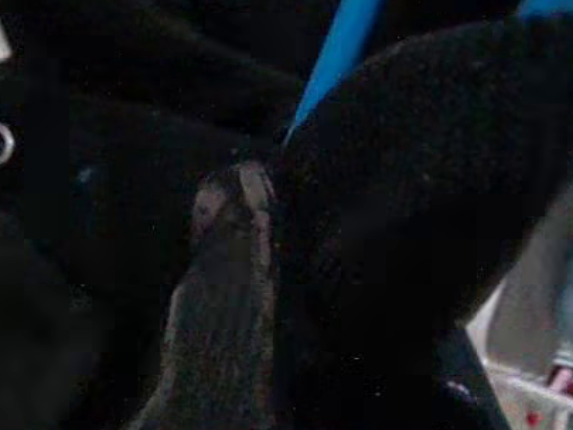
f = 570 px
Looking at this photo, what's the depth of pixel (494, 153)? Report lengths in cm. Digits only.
5.5
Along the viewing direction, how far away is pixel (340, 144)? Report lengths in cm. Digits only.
6.0
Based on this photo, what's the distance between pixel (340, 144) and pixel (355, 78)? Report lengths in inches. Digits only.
0.3
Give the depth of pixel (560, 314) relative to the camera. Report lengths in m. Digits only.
1.011
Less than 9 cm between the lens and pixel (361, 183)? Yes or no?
yes
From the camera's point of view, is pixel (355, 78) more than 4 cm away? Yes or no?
yes
